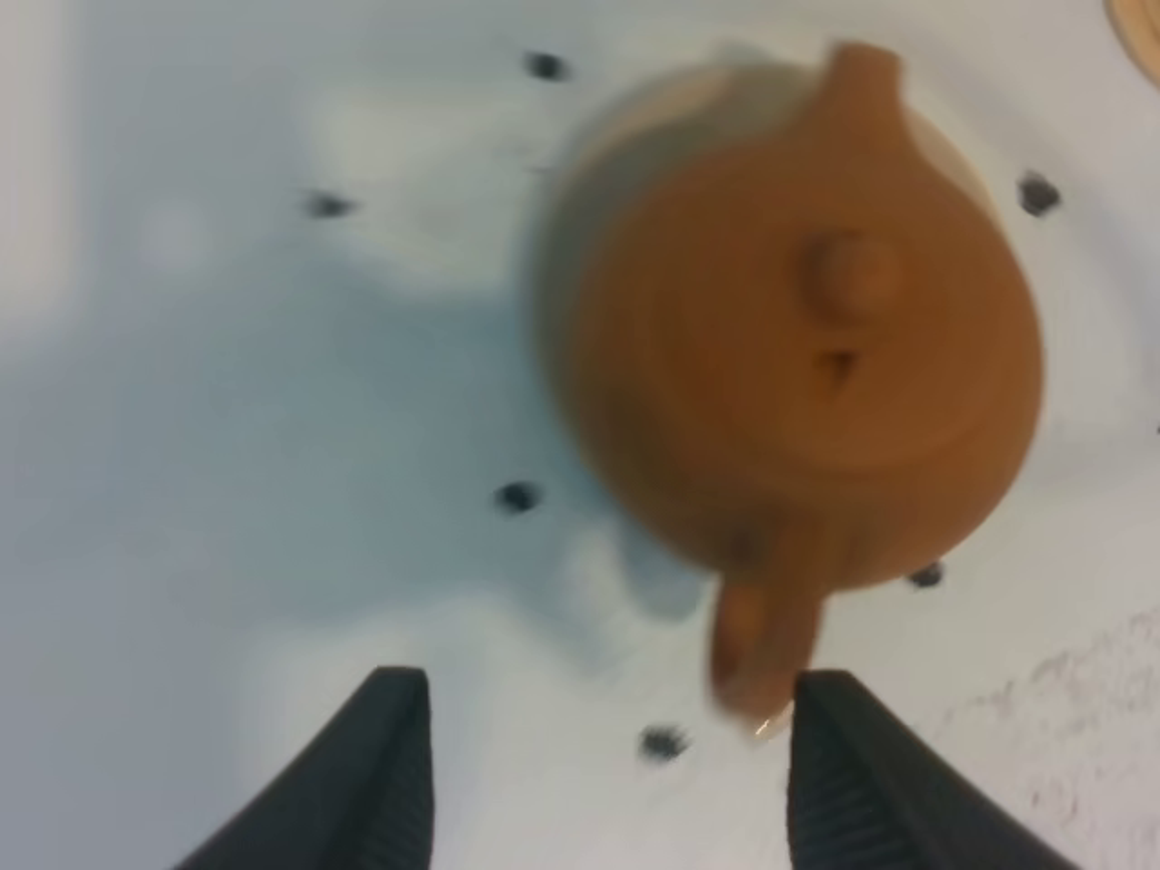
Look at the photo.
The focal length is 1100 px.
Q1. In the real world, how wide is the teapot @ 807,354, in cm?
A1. 7.9

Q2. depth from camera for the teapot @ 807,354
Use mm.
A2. 172

